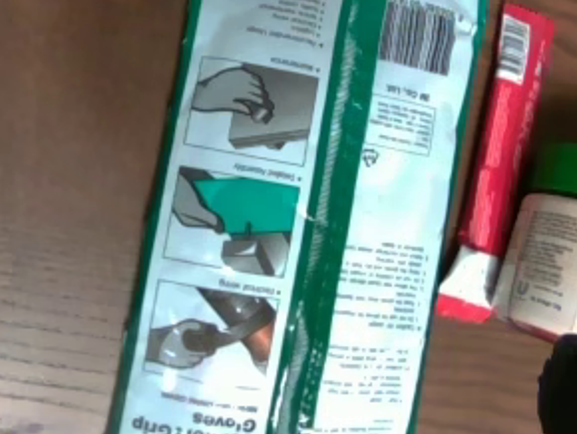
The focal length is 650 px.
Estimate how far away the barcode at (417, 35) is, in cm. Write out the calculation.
Real size ≈ 3.0 cm
Edges: (410, 66), (425, 3)
Size in the image = √((425 - 410)² + (66 - 3)²) = 65 px
Depth = focal length · real size / size in the image = 650 · 3.0 / 65 = 30.0 cm
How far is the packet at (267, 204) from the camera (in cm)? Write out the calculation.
Real size ≈ 13.2 cm
Edges: (155, 183), (442, 239)
Size in the image = √((442 - 155)² + (239 - 183)²) = 292 px
Depth = focal length · real size / size in the image = 650 · 13.2 / 292 = 29.4 cm
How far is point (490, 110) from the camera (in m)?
0.307
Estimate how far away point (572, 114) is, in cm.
33.1
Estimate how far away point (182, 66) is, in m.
0.268
